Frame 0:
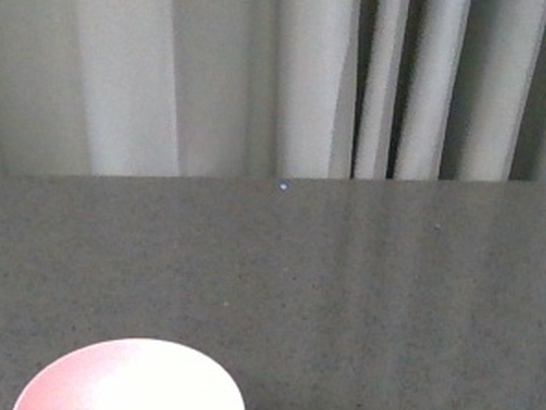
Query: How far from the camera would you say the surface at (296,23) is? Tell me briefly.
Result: Estimated at 654 millimetres.
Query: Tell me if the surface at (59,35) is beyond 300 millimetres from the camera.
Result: Yes.
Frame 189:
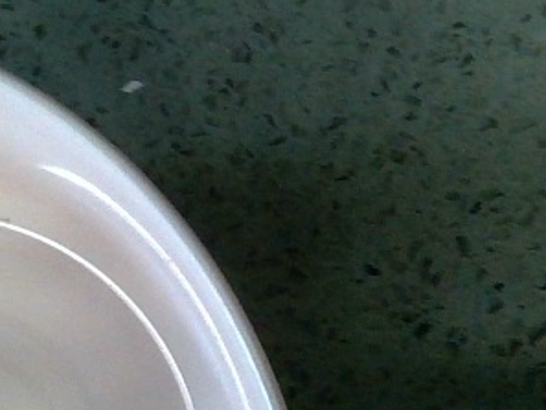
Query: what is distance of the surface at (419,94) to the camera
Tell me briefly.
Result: Maybe 125 millimetres.
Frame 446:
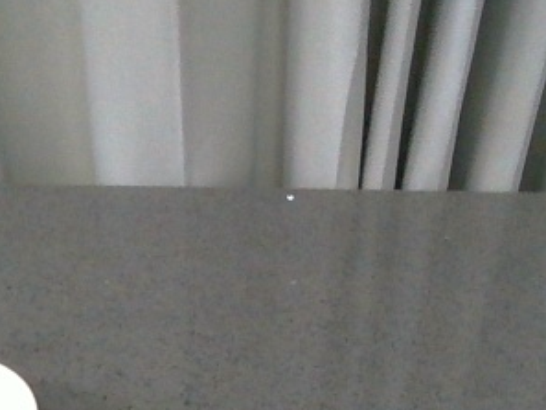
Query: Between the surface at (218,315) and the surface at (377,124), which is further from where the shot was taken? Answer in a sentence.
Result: The surface at (377,124) is farther.
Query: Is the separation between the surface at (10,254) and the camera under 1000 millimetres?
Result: Yes.
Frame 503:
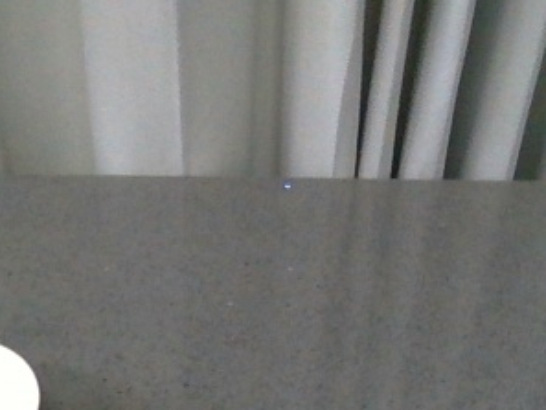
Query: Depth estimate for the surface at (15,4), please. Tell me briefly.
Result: Around 644 millimetres.
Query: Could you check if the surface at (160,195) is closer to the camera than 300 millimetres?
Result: No.
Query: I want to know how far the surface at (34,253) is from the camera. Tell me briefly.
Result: Maybe 566 millimetres.
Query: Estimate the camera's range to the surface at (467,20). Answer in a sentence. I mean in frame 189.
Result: I'd estimate 128 millimetres.
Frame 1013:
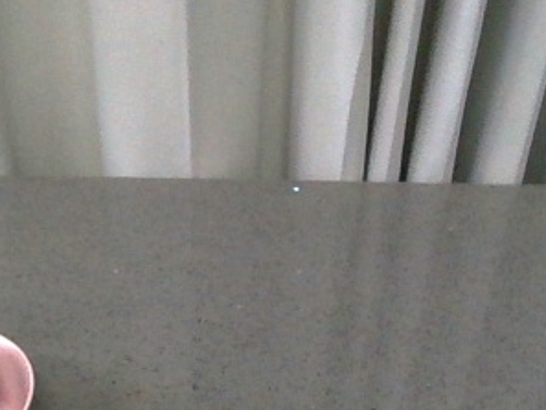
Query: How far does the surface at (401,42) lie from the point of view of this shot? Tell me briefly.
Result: Looks like 650 millimetres.
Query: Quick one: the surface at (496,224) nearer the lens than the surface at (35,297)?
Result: No.
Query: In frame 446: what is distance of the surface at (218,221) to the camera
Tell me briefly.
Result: Depth: 637 millimetres.
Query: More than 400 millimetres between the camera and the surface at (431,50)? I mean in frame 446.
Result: Yes.
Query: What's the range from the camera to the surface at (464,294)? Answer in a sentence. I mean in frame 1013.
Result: Its depth is about 552 millimetres.
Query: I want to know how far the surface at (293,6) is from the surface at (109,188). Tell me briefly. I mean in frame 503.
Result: About 228 millimetres, straight-line.
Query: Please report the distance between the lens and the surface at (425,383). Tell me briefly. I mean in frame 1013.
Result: About 459 millimetres.
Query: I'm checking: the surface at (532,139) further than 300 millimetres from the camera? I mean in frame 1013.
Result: Yes.
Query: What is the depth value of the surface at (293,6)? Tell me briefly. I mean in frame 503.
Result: Looks like 653 millimetres.
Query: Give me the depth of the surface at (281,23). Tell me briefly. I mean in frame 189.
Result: Estimated at 128 millimetres.
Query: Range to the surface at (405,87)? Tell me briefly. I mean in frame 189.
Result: Approximately 126 millimetres.
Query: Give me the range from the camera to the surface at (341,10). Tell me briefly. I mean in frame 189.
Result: Roughly 128 millimetres.
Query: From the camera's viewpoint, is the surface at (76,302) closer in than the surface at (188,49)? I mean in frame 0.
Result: Yes.
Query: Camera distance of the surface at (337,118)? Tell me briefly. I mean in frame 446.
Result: Roughly 667 millimetres.
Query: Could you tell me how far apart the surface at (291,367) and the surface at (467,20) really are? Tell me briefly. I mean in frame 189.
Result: 64 millimetres
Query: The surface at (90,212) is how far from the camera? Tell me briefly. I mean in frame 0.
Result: Approximately 633 millimetres.
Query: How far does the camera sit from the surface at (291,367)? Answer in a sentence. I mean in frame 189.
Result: It's about 117 millimetres away.
